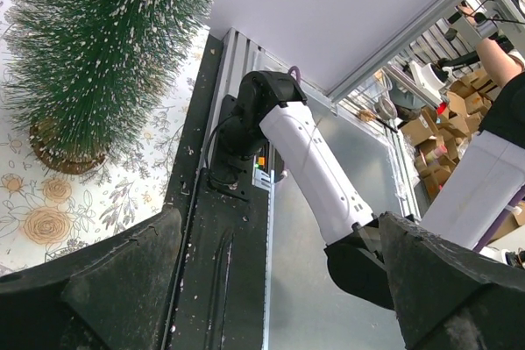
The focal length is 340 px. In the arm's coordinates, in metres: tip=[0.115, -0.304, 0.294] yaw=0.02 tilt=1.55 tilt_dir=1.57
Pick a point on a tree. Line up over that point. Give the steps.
Tree: at (100, 36)
Where the gripper would land: (102, 339)
Offset right in the picture: about -0.097 m
Offset up in the picture: about 0.102 m
Picture right, in the arm's axes = (cos(yaw), sin(yaw)) = (cos(0.02), sin(0.02)) = (1.000, 0.020)
Picture up, in the arm's axes = (-sin(yaw), cos(yaw)) = (-0.020, 1.000)
Move = offset right * picture right + offset up * picture up = -0.097 * (1.000, 0.020) + 0.102 * (-0.020, 1.000) = (-0.099, 0.100) m
Target = tip + move = (0.115, -0.304) + (-0.099, 0.100) = (0.016, -0.204) m
Length of the move = sqrt((-0.099)^2 + 0.100^2) = 0.141 m
Lined up before the move (within 0.02 m)? 0.141 >= 0.02, so no
